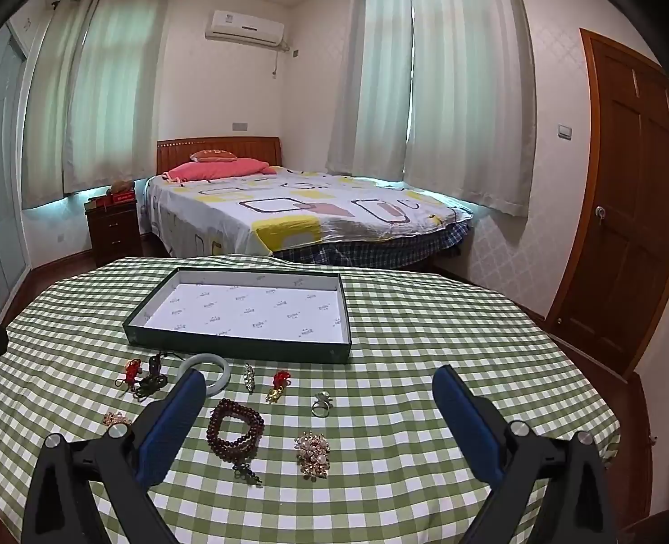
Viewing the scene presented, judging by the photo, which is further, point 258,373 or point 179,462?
point 258,373

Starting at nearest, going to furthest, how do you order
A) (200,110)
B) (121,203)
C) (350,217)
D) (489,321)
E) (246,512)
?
1. (246,512)
2. (489,321)
3. (350,217)
4. (121,203)
5. (200,110)

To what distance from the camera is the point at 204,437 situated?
8.48 inches

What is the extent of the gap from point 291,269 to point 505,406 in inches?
19.30

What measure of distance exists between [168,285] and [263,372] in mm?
281

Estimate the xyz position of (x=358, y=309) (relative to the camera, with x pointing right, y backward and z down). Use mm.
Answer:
(43, -478, 65)

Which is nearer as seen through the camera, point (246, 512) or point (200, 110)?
point (246, 512)

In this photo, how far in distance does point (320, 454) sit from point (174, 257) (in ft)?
4.80

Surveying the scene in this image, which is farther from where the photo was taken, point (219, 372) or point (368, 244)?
point (368, 244)

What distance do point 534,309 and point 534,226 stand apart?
0.51 m

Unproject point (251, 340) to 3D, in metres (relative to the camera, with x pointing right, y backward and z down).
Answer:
(-0.101, -0.318, 0.082)

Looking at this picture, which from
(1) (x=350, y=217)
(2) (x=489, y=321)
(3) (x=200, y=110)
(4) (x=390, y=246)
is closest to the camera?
(2) (x=489, y=321)

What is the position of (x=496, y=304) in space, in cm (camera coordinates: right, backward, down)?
(37.0, -54.7, 6.7)

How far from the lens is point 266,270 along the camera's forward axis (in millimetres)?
510

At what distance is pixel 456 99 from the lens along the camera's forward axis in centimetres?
136.6

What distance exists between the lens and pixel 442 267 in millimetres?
1836

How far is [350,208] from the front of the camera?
1057 millimetres

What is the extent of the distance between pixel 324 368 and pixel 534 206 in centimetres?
161.7

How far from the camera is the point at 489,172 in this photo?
1391 mm

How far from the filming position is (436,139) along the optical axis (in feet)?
5.12

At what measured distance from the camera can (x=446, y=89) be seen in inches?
54.81

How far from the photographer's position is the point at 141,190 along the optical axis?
1.93 m

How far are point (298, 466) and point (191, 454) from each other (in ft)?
0.34
